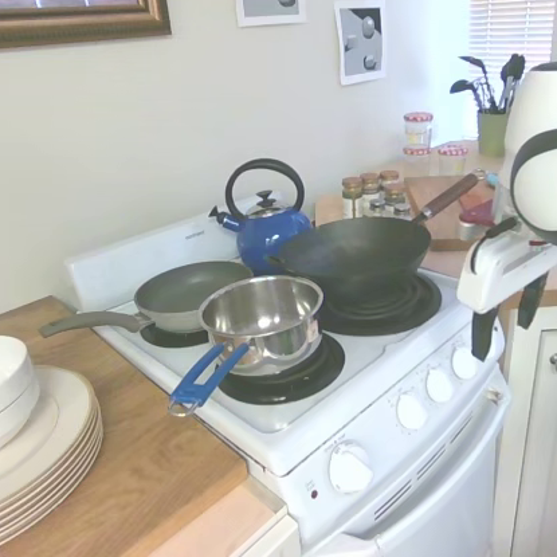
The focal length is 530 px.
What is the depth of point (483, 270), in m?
0.56
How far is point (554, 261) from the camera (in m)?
0.65
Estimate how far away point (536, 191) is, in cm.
43.3
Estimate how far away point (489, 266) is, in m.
0.55
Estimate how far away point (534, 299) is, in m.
0.68
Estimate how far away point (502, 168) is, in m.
0.58
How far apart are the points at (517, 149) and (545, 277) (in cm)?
20.9
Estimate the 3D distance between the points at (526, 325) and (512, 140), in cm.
27.7
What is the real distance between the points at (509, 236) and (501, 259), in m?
0.03
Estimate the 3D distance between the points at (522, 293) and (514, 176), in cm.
28.2
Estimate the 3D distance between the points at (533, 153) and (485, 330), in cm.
26.8
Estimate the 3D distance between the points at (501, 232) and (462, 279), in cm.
6.5
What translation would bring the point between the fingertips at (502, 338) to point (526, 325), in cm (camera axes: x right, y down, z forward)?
3.6, -1.5, 1.2
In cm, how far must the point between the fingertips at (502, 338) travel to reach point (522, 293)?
6.5
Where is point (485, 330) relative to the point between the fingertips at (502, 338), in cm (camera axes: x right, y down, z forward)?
-4.1, -2.0, -5.4
